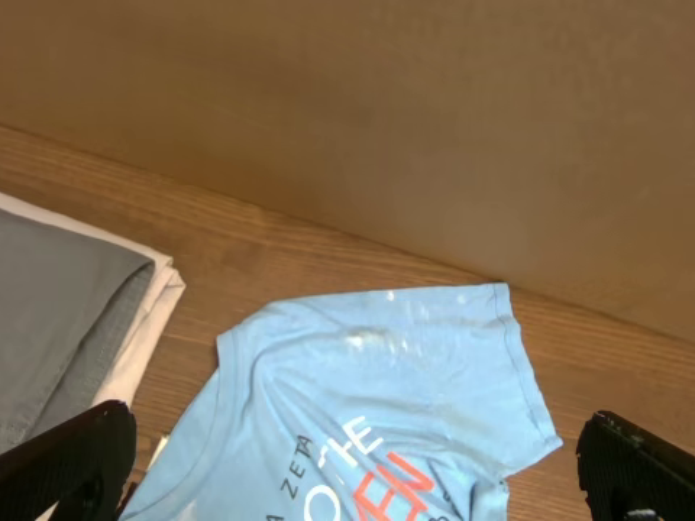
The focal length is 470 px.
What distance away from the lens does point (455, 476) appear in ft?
1.445

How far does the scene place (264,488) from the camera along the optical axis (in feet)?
1.308

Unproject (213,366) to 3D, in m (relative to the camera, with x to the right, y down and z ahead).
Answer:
(-0.123, 0.098, 0.435)

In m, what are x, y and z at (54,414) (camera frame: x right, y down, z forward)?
(-0.215, 0.113, 0.348)

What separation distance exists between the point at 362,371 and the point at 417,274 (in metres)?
0.134

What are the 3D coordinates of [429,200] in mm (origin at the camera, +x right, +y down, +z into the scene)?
(78, -57, 445)

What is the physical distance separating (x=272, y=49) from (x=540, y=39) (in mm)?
175

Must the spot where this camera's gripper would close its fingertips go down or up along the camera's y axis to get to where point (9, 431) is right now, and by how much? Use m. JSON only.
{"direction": "down", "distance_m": 0.081}

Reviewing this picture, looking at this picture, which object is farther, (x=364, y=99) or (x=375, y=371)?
(x=375, y=371)

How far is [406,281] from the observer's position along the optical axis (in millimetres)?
527

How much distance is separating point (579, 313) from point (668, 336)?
131mm

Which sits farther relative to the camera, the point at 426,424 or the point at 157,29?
the point at 426,424

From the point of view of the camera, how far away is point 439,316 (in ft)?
1.688

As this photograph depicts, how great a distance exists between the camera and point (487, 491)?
1.446 ft

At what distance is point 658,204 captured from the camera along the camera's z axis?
0.379 meters

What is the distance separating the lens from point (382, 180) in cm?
43.3

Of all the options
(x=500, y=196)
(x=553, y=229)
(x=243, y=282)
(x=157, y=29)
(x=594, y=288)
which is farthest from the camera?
(x=594, y=288)

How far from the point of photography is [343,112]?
0.366 m

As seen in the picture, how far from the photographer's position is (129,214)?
19.03 inches

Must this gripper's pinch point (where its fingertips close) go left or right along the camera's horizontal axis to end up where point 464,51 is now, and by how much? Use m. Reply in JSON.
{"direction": "right", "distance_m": 0.072}

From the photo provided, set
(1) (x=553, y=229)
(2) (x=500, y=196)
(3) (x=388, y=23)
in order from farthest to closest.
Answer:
(1) (x=553, y=229) > (2) (x=500, y=196) > (3) (x=388, y=23)

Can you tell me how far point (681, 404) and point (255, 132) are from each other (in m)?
0.570

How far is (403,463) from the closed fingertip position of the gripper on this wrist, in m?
0.377

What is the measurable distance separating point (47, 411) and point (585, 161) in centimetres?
44.2

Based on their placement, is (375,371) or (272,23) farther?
(375,371)

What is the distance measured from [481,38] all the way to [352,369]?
311 millimetres

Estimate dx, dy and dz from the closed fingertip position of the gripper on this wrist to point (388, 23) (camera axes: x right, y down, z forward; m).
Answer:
(0.024, -0.181, 0.195)
